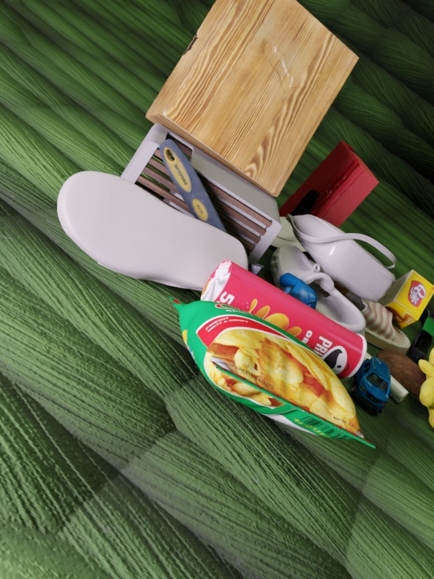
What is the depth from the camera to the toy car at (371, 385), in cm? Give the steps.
Edge pixels: (373, 356), (373, 415)
Actual size parallel to the image plane ≈ 8.6 cm
Apparent size = 415 − 356 = 59 px
Focal length ≈ 740 px
Distance = focal length × actual size / apparent size = 740 × 8.6 / 59 = 107.9 cm
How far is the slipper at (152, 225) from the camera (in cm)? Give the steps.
Edge pixels: (71, 176), (246, 267)
Actual size parallel to the image plane ≈ 25.2 cm
Apparent size = √((246 − 71)² + (267 − 176)²) = 197 px
Distance = focal length × actual size / apparent size = 740 × 25.2 / 197 = 94.7 cm
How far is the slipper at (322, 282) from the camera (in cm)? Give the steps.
Edge pixels: (271, 259), (366, 323)
Actual size parallel to the image plane ≈ 18.3 cm
Apparent size = √((366 − 271)² + (323 − 259)²) = 115 px
Distance = focal length × actual size / apparent size = 740 × 18.3 / 115 = 117.8 cm
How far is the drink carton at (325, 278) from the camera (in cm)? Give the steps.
Edge pixels: (299, 258), (348, 291)
Actual size parallel to the image plane ≈ 11.5 cm
Apparent size = √((348 − 299)² + (291 − 258)²) = 59 px
Distance = focal length × actual size / apparent size = 740 × 11.5 / 59 = 144.2 cm
